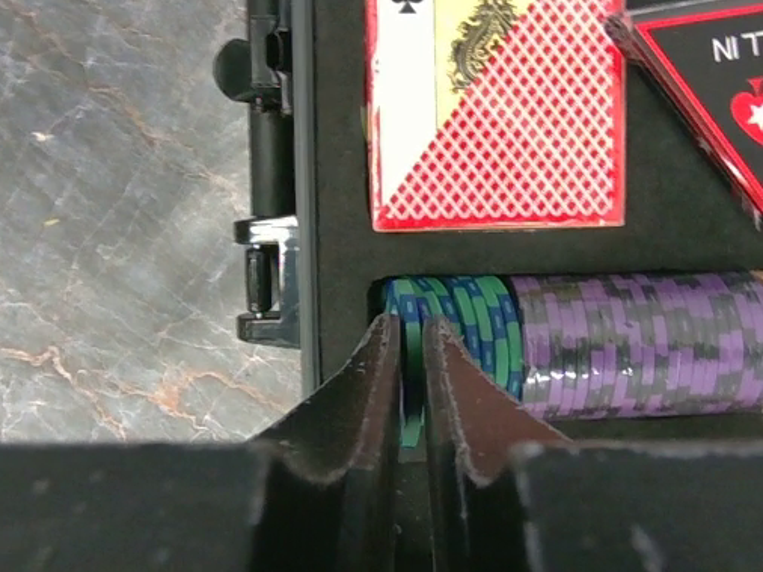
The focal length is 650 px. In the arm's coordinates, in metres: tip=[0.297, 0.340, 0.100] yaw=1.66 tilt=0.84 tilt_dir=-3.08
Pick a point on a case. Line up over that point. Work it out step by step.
Case: at (321, 261)
Where the gripper would land: (411, 319)
Offset right in the image ≈ -0.023 m
Offset up in the image ≈ 0.013 m
Image right, in the arm's axes = (cos(yaw), sin(yaw)) = (cos(1.66), sin(1.66)) = (-0.089, 0.996)
Image up, in the arm's axes = (-sin(yaw), cos(yaw)) = (-0.996, -0.089)
Move = offset right × image right + offset up × image up = -0.023 × (-0.089, 0.996) + 0.013 × (-0.996, -0.089) = (-0.011, -0.024) m
Goal = tip + move = (0.297, 0.340) + (-0.011, -0.024) = (0.286, 0.316) m
Distance to move = √((-0.011)² + (-0.024)²) = 0.026 m
Lined up before moving (within 0.02 m)? 0.026 ≥ 0.02, so no
